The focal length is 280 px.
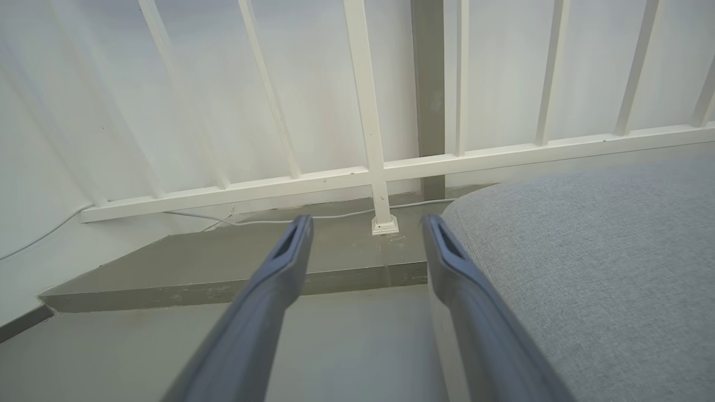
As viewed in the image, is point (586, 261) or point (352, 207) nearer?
point (586, 261)

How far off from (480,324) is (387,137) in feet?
2.74

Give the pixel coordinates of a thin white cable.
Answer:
(335, 216)

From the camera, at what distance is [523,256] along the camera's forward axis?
0.25 metres

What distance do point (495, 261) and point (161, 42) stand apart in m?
0.69

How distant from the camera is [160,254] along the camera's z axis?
81.0 centimetres

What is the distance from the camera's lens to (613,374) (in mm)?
156

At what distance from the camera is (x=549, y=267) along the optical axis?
9.08 inches

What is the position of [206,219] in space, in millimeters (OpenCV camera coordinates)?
(-512, 65, 923)

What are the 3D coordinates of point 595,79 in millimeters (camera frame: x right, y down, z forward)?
(666, -339, 737)

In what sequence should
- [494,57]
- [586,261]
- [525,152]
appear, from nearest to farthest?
[586,261]
[525,152]
[494,57]

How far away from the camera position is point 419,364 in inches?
19.61

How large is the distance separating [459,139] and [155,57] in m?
0.84

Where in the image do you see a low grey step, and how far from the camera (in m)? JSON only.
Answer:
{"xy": [223, 263], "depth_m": 0.731}

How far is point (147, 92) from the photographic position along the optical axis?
77.9cm

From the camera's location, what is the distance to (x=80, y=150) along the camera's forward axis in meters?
0.69

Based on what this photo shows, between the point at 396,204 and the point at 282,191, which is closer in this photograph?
the point at 282,191

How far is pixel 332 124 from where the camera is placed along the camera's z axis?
85.2 centimetres

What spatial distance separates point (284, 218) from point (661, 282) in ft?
2.79

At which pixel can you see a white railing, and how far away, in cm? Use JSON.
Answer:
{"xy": [368, 111], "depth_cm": 58.6}
